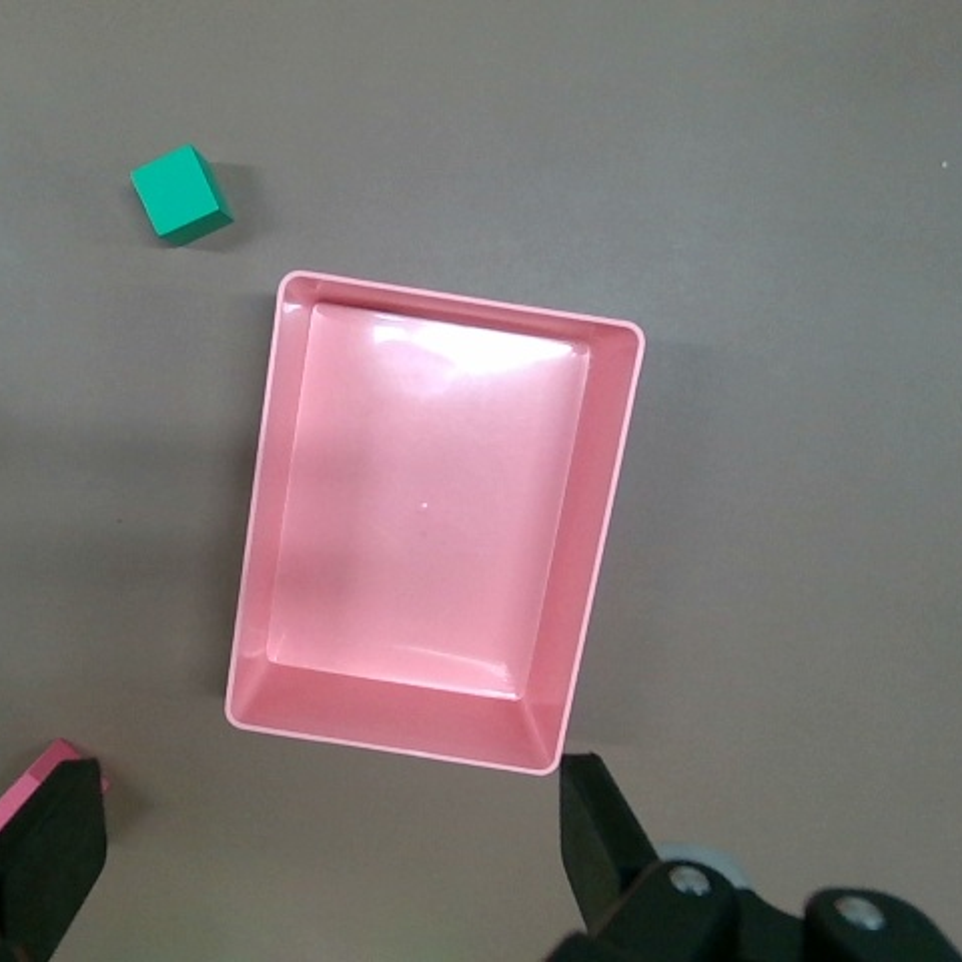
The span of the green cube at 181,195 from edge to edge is 0.053 m.
